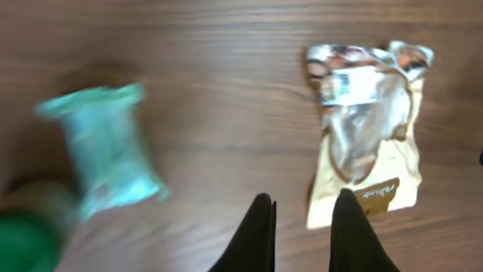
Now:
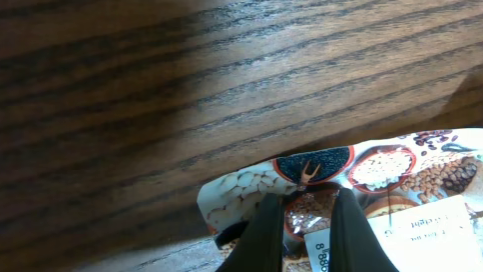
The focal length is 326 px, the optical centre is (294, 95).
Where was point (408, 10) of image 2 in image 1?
[359, 32]
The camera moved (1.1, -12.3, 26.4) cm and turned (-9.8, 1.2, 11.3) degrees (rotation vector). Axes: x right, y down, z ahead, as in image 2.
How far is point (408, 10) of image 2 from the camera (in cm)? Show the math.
Match in image 1: (359, 32)
Lens distortion: small
Without the rotation = (359, 32) rotated by (9.8, -1.2, -11.3) degrees = (335, -39)
Parallax in x = 335 − 408 = -73 px
Pixels from centre = 335 − 294 = 41 px
Depth = (focal length × move right − pixels from centre × move ahead) / parallax = (326 × 1.1 − 41 × 26.4) / (-73) = (358.6 − 1082.4) / (-73) = -723.8 / (-73) = 9.9 cm
